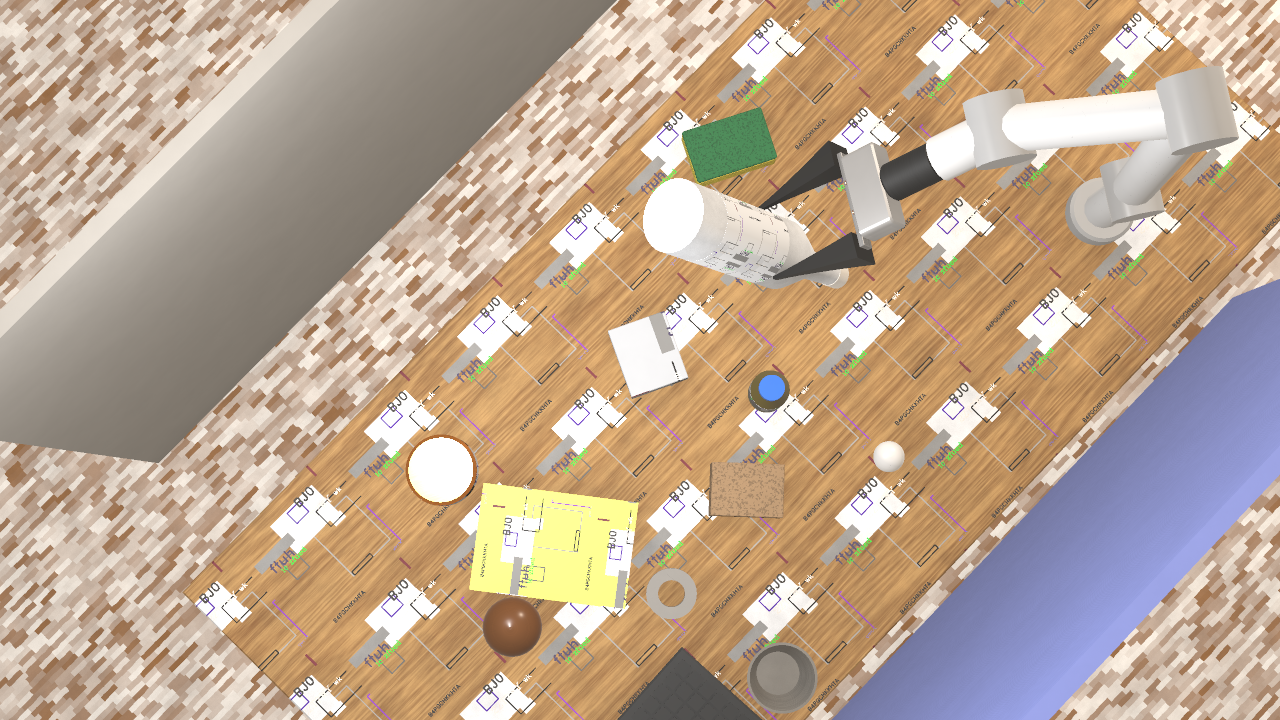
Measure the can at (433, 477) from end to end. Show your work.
Actual size ≈ 8.4 cm
Opposite edges: (416, 495), (466, 445)
Apparent size = √((466 − 416)² + (495 − 445)²) = 71 px
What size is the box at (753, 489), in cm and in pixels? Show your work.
Actual size ≈ 8.6 cm
Opposite edges: (709, 488), (783, 491)
Apparent size = √((783 − 709)² + (491 − 488)²) = 74 px
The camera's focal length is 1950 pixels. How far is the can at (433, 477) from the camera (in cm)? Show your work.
Depth = focal length × actual size ÷ apparent size = 1950 × 8.4 ÷ 71 = 230.7 cm
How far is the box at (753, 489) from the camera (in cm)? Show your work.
Depth = focal length × actual size ÷ apparent size = 1950 × 8.6 ÷ 74 = 226.6 cm
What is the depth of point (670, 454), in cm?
235.4
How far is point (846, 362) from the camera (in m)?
2.363
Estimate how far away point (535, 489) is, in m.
2.340
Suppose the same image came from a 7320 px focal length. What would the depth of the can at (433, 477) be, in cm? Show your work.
Depth = focal length × actual size ÷ apparent size = 7320 × 8.4 ÷ 71 = 866.0 cm
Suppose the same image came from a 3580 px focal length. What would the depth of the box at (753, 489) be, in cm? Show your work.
Depth = focal length × actual size ÷ apparent size = 3580 × 8.6 ÷ 74 = 416.1 cm
